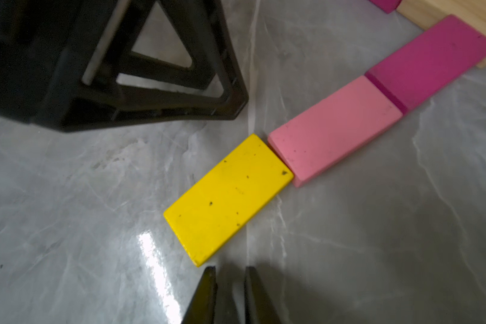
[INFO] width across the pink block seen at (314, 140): 2.9 centimeters.
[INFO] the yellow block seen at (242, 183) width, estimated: 2.9 centimeters.
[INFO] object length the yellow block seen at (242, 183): 6.0 centimeters.
